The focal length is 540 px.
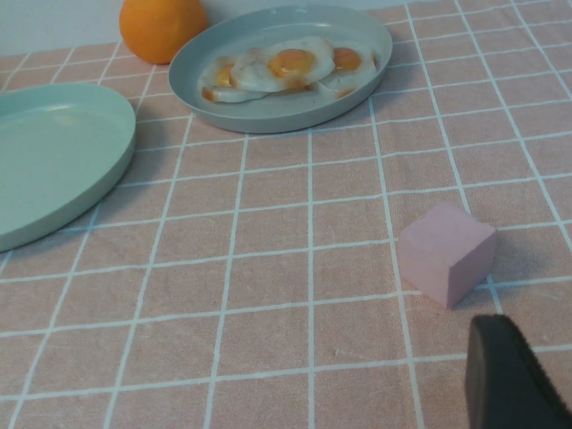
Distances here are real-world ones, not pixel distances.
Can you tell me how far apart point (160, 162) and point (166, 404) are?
20.1 centimetres

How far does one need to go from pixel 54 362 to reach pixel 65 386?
0.060 ft

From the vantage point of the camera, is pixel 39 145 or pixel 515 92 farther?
pixel 39 145

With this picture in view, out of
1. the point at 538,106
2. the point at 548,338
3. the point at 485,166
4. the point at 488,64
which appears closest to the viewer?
the point at 548,338

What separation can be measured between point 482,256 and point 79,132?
33.7 centimetres

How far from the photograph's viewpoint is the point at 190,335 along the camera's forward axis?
0.955 feet

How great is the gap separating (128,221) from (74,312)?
0.073 meters

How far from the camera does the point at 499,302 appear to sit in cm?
27.0

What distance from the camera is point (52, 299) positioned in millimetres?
328

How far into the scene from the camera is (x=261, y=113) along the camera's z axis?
17.13 inches

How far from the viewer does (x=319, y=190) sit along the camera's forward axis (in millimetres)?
359

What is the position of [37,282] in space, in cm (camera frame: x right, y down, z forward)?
(-14.9, 4.1, 34.1)

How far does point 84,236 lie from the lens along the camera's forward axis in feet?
1.196

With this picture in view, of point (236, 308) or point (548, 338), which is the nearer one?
point (548, 338)

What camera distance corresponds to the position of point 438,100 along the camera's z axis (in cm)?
41.3

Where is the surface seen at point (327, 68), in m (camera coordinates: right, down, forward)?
(0.034, -0.121, 0.448)

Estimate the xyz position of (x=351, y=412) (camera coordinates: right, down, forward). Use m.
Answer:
(0.030, 0.090, 0.243)

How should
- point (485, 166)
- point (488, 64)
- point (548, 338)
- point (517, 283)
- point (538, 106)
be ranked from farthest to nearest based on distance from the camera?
1. point (488, 64)
2. point (538, 106)
3. point (485, 166)
4. point (517, 283)
5. point (548, 338)

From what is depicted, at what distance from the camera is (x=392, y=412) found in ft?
0.786

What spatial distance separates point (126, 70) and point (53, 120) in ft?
0.302

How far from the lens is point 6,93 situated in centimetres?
53.3

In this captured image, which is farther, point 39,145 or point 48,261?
point 39,145

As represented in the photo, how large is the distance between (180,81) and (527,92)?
28.2cm
